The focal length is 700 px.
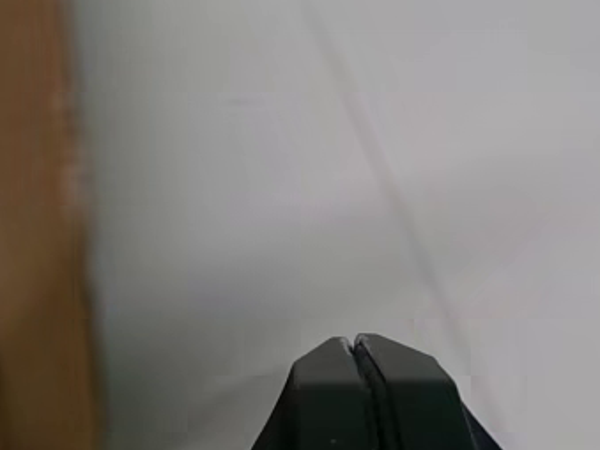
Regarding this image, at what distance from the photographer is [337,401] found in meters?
0.069

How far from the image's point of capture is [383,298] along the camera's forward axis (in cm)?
17.0

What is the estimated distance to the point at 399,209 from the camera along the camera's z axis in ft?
0.600

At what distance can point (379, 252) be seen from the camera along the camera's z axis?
17.5 cm

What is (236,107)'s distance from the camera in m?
0.168

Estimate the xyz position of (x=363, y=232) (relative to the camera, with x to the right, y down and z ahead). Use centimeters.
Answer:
(1.6, 0.2, 17.5)

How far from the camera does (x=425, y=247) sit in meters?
0.183

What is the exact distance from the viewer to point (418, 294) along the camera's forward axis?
0.176m

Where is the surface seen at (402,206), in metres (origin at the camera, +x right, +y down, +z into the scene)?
(0.027, -0.005, 0.184)

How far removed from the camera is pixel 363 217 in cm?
17.7

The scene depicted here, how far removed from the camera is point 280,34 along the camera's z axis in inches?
7.24

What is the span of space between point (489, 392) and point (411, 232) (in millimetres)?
46

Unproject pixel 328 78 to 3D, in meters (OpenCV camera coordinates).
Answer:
(0.007, -0.038, 0.187)
